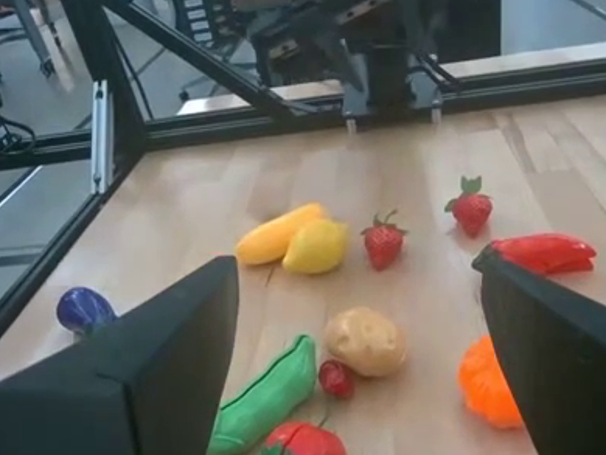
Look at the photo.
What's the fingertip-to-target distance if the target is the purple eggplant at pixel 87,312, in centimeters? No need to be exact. 35
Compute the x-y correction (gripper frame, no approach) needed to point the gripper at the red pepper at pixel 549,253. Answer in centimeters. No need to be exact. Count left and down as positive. -16, 11
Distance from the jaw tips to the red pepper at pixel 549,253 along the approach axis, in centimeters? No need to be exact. 23
